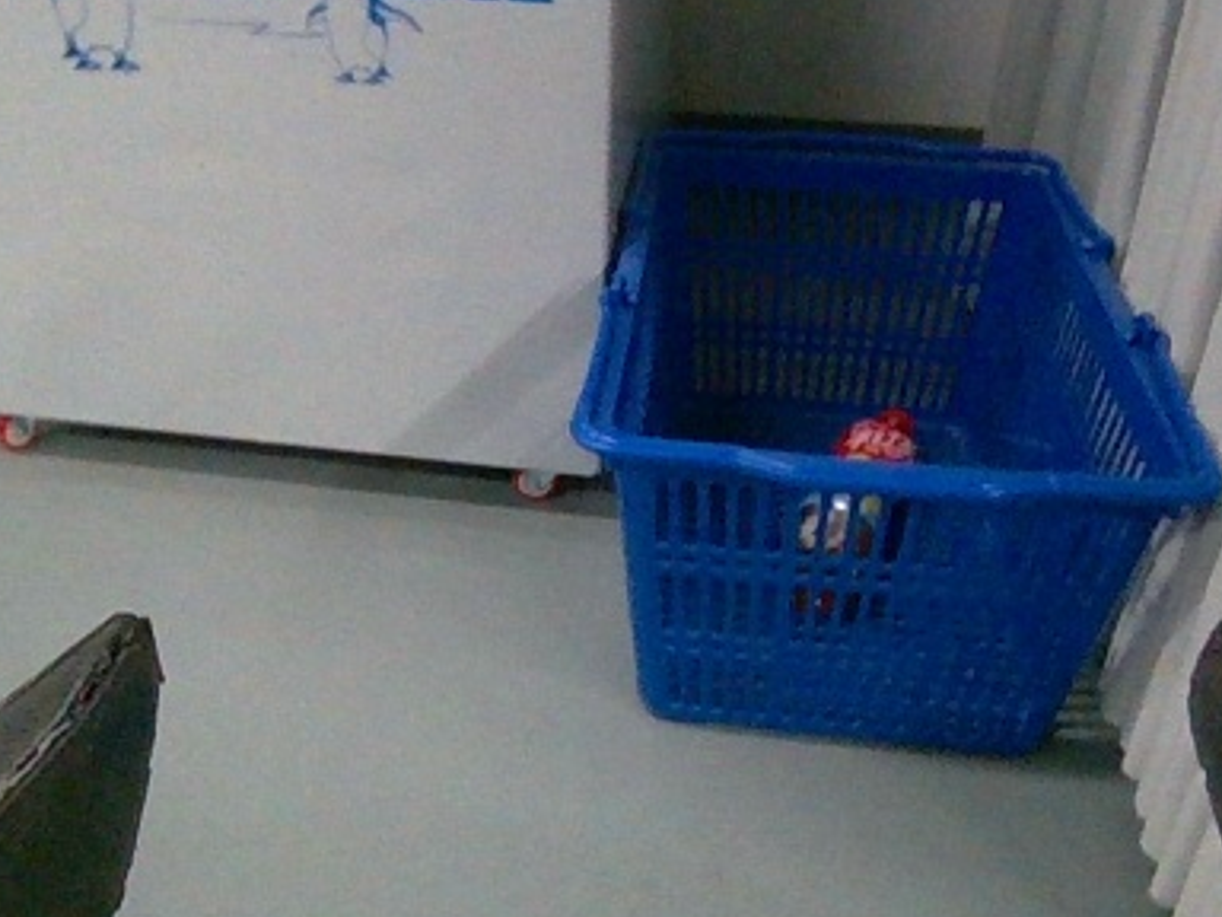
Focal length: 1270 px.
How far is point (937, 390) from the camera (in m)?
1.081
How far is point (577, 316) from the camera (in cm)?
89.7
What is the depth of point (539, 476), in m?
0.978
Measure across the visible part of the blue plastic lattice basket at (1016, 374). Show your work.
Physical size ≈ 33.8 cm
Edges: (579, 405), (1221, 475)
Size in the image = √((1221 − 579)² + (475 − 405)²) = 646 px
